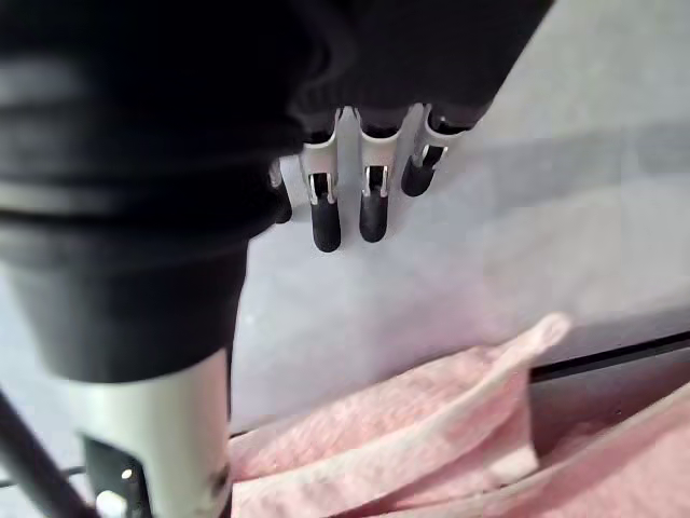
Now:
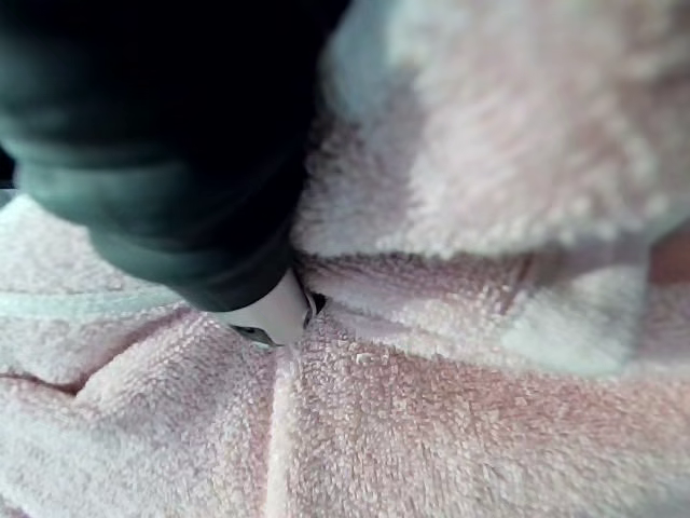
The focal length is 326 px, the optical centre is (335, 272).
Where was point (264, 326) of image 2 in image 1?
moved
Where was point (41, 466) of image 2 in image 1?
out of view
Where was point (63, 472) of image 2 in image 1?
out of view
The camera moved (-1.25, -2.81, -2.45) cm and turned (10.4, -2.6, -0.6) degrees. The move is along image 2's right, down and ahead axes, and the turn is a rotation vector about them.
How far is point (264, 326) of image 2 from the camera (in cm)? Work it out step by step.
Match in image 1: it moved, so can't triangulate
Depth ~ 8.2 cm
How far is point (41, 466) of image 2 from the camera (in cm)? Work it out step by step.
Match in image 1: out of view, so can't triangulate
Depth ~ 9.4 cm
